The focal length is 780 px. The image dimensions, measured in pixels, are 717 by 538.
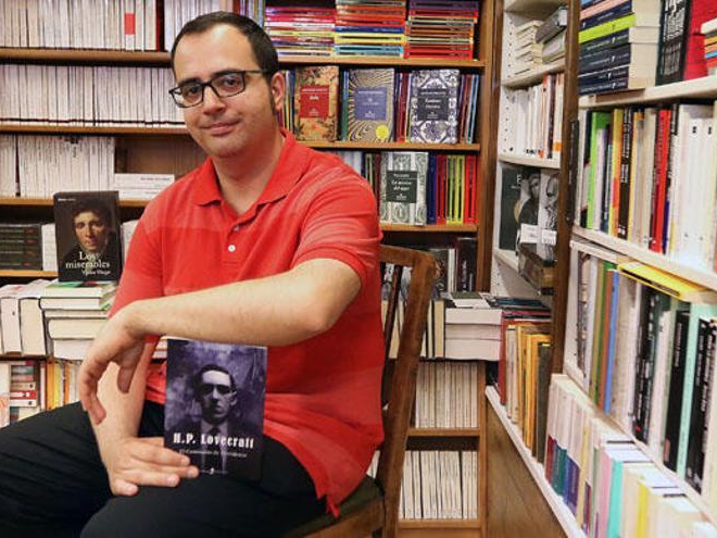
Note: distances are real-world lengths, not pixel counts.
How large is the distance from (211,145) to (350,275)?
469 millimetres

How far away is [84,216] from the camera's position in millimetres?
2561

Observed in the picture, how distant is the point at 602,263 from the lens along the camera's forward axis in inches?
64.4

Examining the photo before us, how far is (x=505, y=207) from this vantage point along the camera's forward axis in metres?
2.67

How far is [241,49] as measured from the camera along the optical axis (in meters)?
1.48

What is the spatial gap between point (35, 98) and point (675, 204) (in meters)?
2.24

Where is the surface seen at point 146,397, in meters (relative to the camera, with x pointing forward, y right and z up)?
(1.57, -0.42, -0.26)

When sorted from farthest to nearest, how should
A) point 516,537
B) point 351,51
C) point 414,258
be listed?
point 351,51, point 516,537, point 414,258

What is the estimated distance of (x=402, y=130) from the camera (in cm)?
277

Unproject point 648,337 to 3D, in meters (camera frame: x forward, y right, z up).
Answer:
(1.39, 0.52, -0.12)

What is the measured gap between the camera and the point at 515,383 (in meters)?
2.27

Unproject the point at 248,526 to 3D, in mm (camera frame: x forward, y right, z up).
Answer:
(1275, -179, -419)

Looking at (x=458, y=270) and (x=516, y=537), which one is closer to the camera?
(x=516, y=537)

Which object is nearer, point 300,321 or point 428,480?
point 300,321

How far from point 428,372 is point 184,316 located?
1611 millimetres

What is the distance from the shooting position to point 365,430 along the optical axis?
4.85 ft

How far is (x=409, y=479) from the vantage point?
2.77 metres

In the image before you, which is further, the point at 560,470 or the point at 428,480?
the point at 428,480

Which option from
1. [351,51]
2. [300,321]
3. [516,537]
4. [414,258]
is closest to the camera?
[300,321]

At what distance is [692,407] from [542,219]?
1080 mm

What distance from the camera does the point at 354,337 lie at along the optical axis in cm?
149

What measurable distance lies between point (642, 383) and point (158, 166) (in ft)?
6.89

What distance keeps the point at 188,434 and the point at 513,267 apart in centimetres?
142
